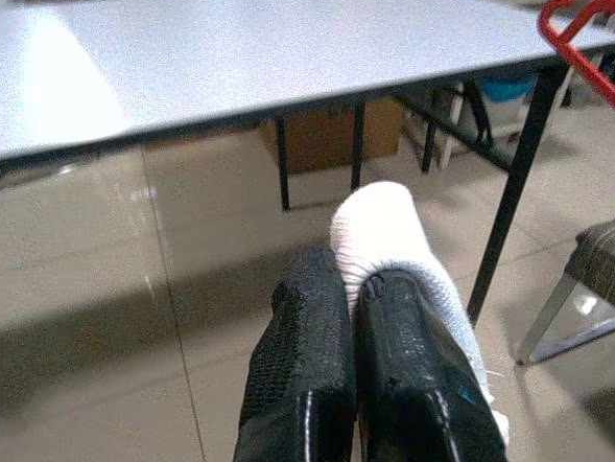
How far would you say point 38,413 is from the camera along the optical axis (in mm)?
933

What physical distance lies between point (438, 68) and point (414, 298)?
0.496 metres

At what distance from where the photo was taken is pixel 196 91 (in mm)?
465

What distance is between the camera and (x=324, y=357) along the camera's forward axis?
0.200ft

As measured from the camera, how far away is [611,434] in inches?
34.89

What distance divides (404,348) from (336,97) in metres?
0.426

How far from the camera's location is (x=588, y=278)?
0.770m

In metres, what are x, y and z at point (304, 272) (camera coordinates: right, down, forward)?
(-0.001, 0.008, 0.081)

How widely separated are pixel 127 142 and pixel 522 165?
0.660m

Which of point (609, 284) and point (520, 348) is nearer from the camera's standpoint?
point (609, 284)

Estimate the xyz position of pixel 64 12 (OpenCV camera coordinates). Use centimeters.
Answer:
(-47.8, -43.0, 84.8)

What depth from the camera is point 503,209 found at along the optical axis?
0.827m

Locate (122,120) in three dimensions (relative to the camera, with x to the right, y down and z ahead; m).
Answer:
(-0.178, -0.106, 0.414)

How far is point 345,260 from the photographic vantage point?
0.279 feet

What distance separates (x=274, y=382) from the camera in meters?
0.060

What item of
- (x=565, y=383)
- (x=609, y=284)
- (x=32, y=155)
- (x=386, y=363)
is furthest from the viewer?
(x=565, y=383)

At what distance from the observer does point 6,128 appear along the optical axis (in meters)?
0.406

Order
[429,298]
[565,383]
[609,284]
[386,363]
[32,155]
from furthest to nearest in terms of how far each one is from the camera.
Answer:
[565,383]
[609,284]
[32,155]
[429,298]
[386,363]

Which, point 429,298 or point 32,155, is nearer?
point 429,298

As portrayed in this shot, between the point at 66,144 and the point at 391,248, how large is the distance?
385mm

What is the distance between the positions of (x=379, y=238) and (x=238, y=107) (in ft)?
1.229

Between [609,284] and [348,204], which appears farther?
[609,284]

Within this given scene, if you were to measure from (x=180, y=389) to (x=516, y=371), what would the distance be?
0.790 m
